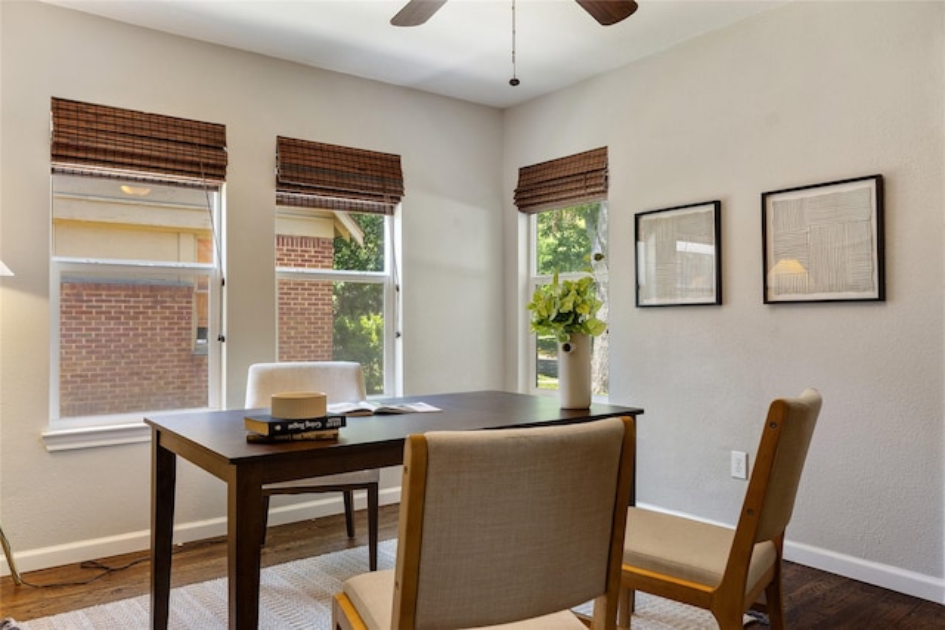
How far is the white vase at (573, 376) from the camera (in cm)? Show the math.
Opposite edges: (575, 333), (575, 410)
Real size ≈ 26.8 cm
Apparent size = 410 - 333 = 77 px
Focal length ≈ 670 px
Distance from the camera = focal length · real size / apparent size = 670 · 26.8 / 77 = 233.2 cm
